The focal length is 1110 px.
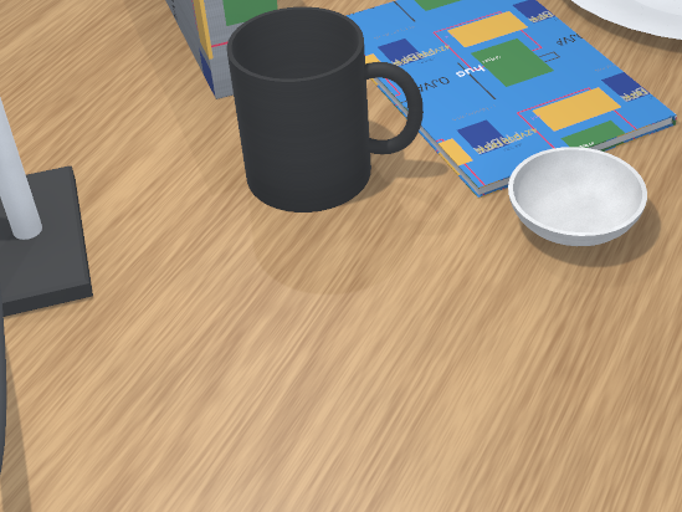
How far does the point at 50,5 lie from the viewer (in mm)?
947

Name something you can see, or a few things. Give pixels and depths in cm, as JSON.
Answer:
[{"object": "book", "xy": [503, 78], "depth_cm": 81.5}, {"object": "mug", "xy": [313, 116], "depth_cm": 68.1}, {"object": "bowl", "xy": [577, 195], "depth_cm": 72.3}]

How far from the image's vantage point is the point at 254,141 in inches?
27.90

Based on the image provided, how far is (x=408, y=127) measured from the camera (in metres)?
0.721

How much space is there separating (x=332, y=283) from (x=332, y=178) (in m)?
0.076

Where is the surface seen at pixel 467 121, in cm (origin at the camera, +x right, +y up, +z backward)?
(8.9, 9.5, -78.0)

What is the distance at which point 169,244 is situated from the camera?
0.720 metres

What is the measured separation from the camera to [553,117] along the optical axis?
777mm

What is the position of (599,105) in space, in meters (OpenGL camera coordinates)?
(0.184, 0.108, -0.785)

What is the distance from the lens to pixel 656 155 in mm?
754

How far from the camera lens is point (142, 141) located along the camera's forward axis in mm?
801

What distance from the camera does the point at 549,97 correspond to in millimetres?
795

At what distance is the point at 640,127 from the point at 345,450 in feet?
1.078
